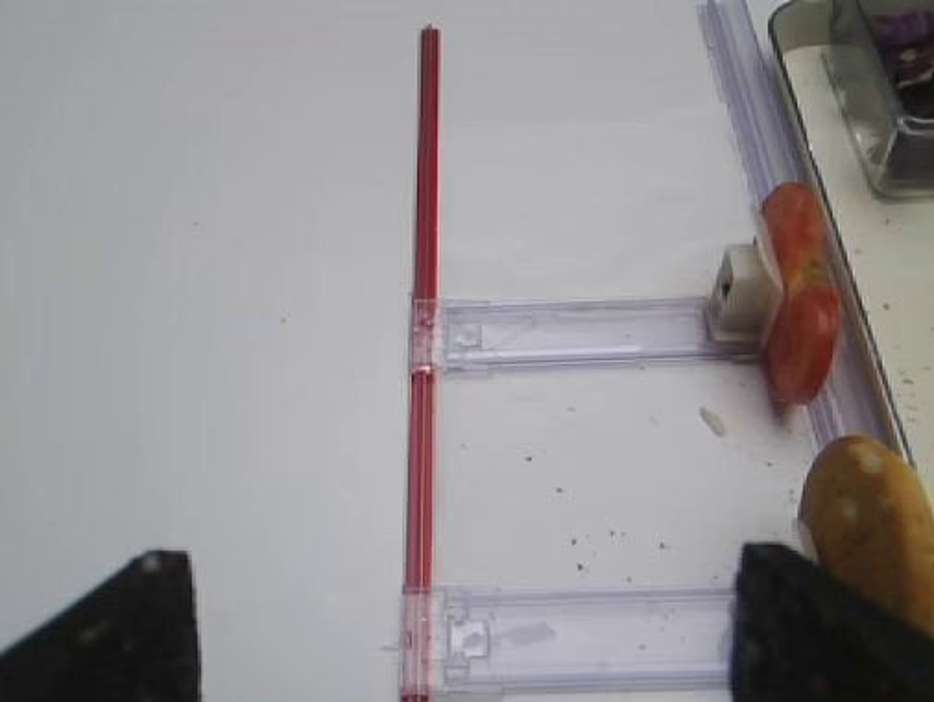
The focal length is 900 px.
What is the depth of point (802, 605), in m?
0.100
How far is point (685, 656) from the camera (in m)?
0.325
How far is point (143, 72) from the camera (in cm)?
52.5
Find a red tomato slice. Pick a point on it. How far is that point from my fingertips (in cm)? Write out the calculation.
Where the fingertips would meet: at (467, 609), depth ≈ 12.1 cm
Red tomato slice: at (800, 350), depth ≈ 34.6 cm
Forward = object depth − fingertip depth = 34.6 − 12.1 = 22.5 cm
Right of the fingertips ≈ 12.8 cm
Down from the fingertips ≈ -4.7 cm
Straight-line distance = √(forward² + right² + down²) = √(22.5² + 12.8² + (-4.7)²) = 26.3 cm
